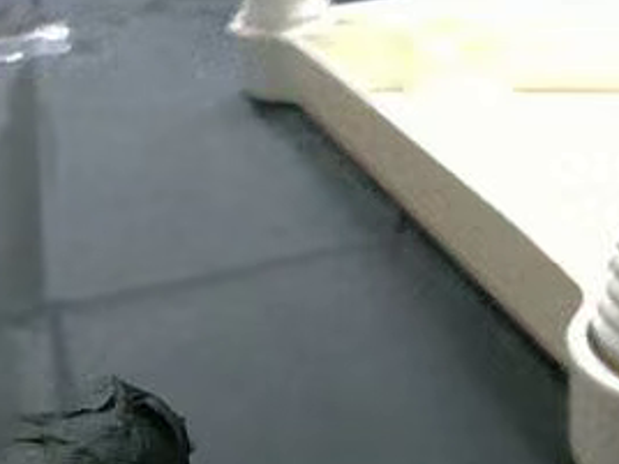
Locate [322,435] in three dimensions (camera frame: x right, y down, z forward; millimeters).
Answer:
(3, 58, 264)

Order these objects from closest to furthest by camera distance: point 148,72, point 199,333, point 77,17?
1. point 199,333
2. point 148,72
3. point 77,17

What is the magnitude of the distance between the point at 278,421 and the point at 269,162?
0.186 metres

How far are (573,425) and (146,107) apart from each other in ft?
1.130

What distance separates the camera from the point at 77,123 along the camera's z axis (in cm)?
50.5

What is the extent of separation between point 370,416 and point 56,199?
214 mm

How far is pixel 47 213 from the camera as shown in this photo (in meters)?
0.414

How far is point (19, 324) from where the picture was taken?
33.8cm

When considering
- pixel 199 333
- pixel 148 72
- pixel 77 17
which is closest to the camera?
pixel 199 333

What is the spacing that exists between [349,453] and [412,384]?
34mm

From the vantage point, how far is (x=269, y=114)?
0.488 m

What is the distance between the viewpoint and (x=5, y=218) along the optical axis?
0.415m

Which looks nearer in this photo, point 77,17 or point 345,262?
point 345,262

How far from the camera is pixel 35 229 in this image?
0.400m

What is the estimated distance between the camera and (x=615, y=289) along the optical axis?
0.206 meters

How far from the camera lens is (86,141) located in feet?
1.578

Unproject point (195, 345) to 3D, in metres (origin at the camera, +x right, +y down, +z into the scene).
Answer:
(-0.038, 0.038, 0.313)

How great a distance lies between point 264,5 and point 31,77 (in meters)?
0.165

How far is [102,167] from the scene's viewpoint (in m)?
0.450

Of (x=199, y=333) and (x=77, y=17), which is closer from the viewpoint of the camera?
(x=199, y=333)

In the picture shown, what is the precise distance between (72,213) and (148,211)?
3.4 cm

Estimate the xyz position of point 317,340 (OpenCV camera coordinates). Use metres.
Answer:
(0.002, 0.036, 0.305)
